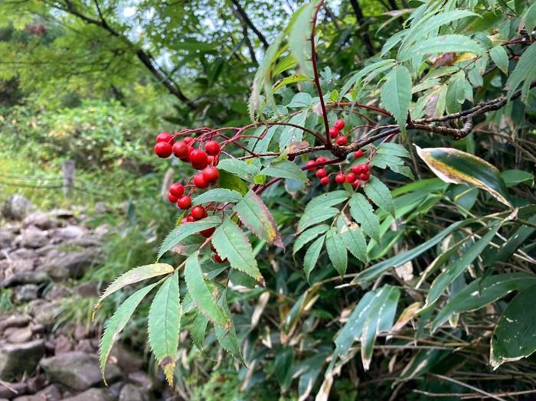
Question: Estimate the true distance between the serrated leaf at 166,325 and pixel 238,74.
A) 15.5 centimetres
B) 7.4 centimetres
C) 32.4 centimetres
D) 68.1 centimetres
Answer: D

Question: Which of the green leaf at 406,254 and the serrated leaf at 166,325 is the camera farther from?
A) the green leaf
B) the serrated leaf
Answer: A

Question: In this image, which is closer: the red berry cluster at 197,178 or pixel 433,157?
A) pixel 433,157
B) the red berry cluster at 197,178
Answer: B

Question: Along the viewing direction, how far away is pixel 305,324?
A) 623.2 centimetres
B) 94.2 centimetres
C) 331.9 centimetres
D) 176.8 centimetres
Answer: B

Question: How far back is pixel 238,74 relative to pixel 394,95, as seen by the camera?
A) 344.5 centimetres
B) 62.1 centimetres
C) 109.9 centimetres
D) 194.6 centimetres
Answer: B

